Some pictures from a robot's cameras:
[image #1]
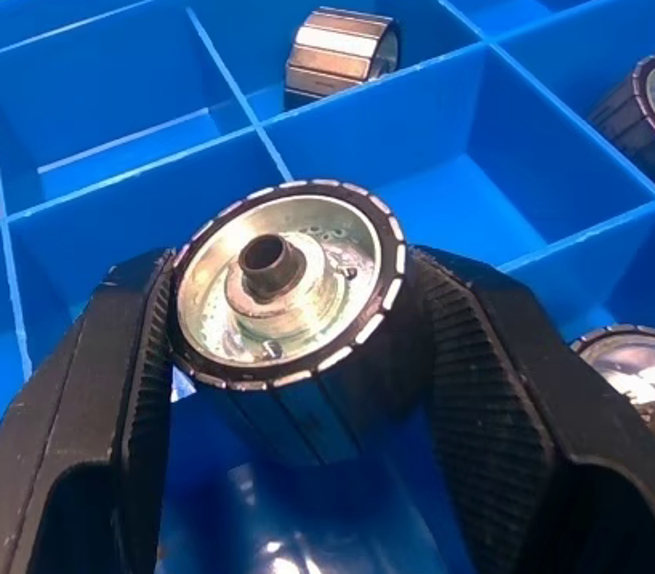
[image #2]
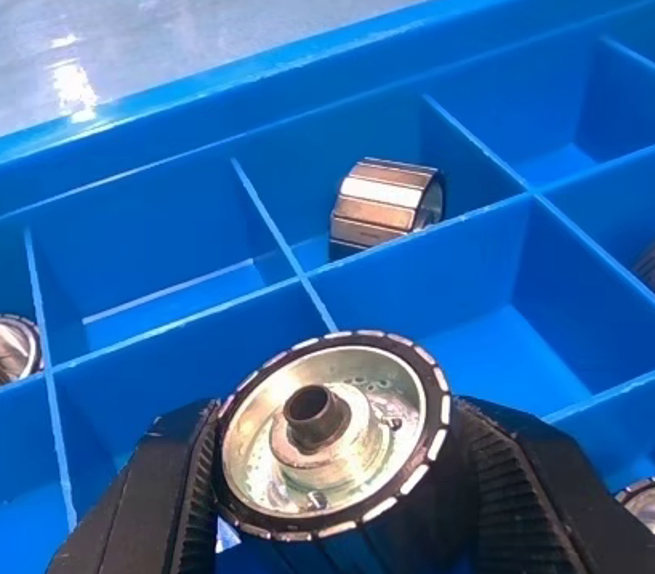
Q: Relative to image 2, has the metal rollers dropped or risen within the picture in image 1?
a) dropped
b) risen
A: b
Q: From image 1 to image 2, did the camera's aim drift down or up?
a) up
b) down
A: a
